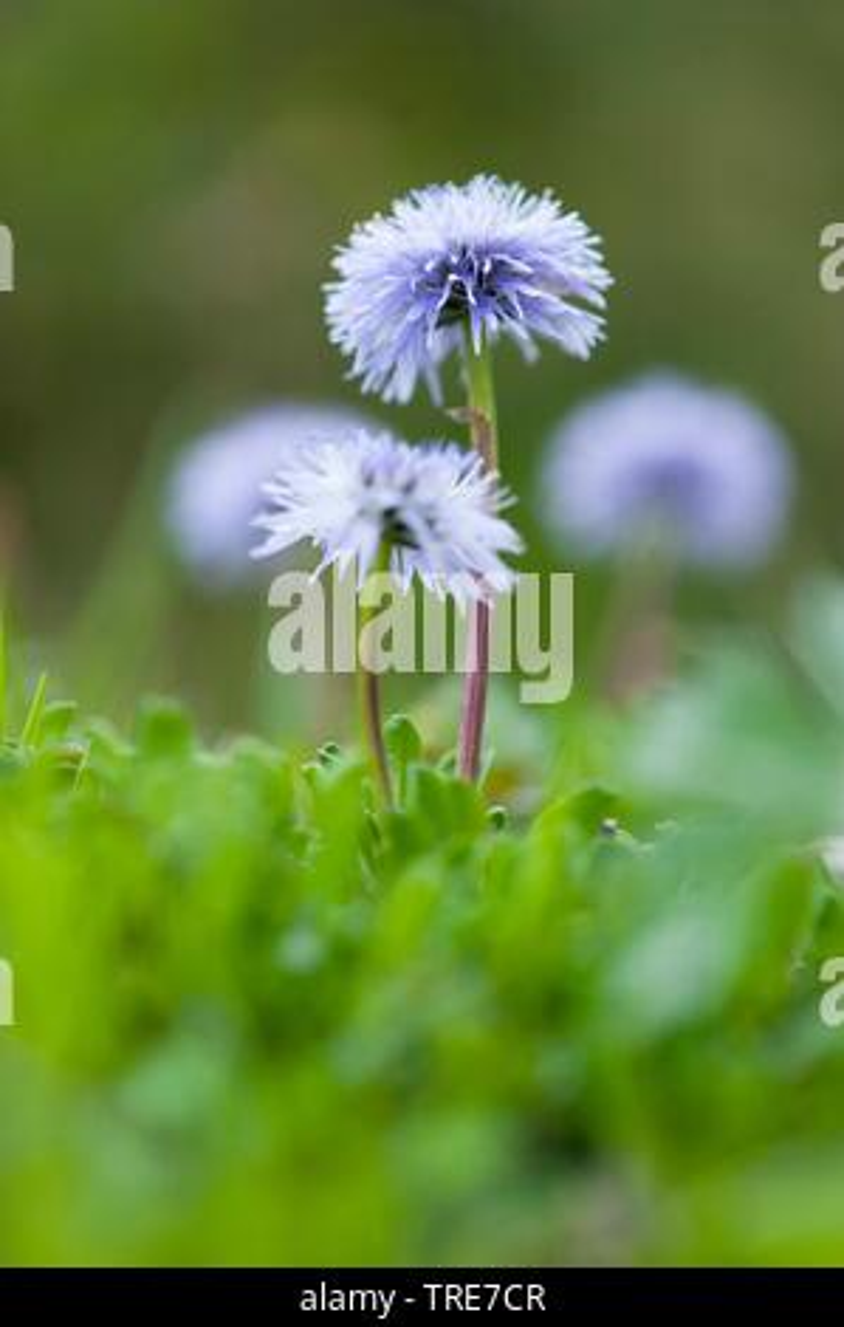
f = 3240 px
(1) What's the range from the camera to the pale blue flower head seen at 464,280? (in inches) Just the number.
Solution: 7
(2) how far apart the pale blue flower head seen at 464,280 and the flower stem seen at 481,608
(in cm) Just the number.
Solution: 2
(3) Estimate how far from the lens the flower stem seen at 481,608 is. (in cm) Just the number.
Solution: 18
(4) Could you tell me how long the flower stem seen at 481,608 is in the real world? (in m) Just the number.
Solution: 0.02
